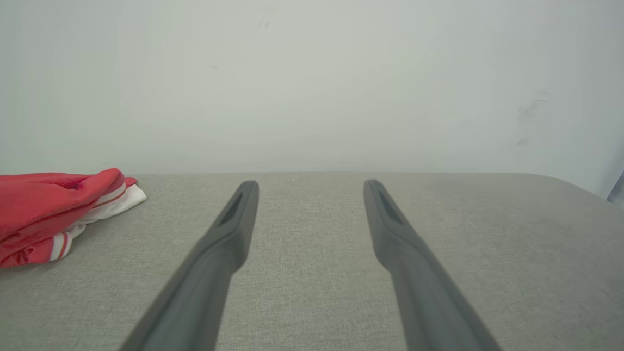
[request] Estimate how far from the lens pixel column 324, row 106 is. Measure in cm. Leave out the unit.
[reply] 63.5
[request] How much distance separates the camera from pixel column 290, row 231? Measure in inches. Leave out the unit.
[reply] 13.0
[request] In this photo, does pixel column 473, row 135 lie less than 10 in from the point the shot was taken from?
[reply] no
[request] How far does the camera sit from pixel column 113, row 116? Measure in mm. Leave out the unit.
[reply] 584
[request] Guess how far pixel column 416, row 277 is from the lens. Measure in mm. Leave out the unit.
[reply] 65
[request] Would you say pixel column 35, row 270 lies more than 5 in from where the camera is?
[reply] yes
